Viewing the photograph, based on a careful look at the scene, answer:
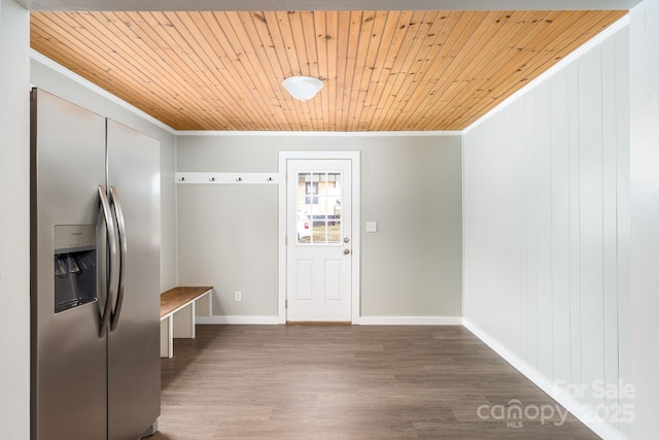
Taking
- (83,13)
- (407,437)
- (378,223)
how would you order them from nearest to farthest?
(83,13), (407,437), (378,223)

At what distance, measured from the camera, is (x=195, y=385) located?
2652 millimetres

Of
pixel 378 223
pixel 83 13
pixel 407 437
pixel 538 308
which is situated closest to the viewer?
pixel 83 13

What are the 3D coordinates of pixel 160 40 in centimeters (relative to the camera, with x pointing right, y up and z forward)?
(-102, 107, 200)

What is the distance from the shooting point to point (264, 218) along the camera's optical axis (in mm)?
4203

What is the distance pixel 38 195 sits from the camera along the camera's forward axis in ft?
4.15

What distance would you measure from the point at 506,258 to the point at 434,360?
1172 millimetres

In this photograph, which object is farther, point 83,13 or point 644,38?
point 83,13

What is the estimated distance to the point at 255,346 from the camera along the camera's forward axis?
3.46 m

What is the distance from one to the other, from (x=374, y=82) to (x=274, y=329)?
2.95 metres

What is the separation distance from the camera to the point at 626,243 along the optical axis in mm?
1827

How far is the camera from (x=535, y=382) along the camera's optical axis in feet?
8.70

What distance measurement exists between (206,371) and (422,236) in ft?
9.16

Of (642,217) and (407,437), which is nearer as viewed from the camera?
(642,217)

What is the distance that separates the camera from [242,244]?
13.8ft

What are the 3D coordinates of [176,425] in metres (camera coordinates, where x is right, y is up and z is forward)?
(-0.99, -1.33, 2.16)

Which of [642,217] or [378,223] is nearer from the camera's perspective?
[642,217]

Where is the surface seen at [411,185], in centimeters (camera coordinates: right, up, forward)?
(102, 42, 417)

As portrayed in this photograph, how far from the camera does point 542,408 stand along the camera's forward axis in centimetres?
233

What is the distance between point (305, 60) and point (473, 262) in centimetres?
291

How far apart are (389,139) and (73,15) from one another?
10.6ft

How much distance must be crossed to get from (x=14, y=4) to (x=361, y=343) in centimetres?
348

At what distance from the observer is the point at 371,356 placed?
324cm
